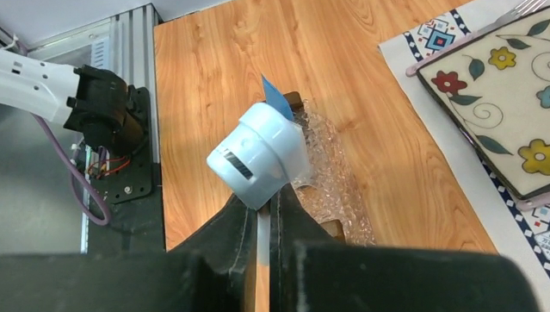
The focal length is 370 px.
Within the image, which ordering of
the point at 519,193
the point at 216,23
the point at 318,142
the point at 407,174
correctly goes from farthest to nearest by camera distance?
1. the point at 216,23
2. the point at 318,142
3. the point at 407,174
4. the point at 519,193

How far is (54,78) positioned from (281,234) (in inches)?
17.57

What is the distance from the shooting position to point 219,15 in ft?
2.20

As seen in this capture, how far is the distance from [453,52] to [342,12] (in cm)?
19.1

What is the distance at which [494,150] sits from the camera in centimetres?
44.9

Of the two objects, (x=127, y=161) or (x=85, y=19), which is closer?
(x=127, y=161)

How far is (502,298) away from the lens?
0.108ft

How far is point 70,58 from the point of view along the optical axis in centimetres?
70.5

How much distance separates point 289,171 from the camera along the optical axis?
0.316 ft

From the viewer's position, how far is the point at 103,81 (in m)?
0.47

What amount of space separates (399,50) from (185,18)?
15.58 inches

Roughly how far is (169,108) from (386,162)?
35.2 cm

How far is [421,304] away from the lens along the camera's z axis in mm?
32

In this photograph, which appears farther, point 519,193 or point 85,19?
point 85,19

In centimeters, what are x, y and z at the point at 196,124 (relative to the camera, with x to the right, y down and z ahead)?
(-12.4, -5.0, 58.1)

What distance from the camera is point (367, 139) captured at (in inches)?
20.12

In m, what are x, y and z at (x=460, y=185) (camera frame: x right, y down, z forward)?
(0.227, 0.036, 0.458)

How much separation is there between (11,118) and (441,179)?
0.74m

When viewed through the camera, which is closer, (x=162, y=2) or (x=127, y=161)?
(x=127, y=161)

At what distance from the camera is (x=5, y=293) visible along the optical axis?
3.2 centimetres

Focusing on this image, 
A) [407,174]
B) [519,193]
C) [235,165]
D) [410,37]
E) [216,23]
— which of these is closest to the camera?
[235,165]

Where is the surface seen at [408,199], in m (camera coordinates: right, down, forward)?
(0.166, 0.054, 0.466)

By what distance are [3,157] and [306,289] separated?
771 millimetres
